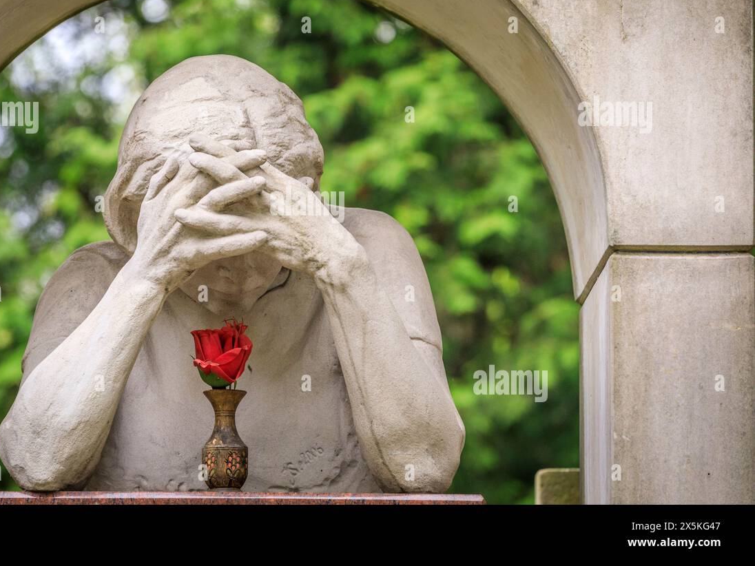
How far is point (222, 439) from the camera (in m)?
5.555
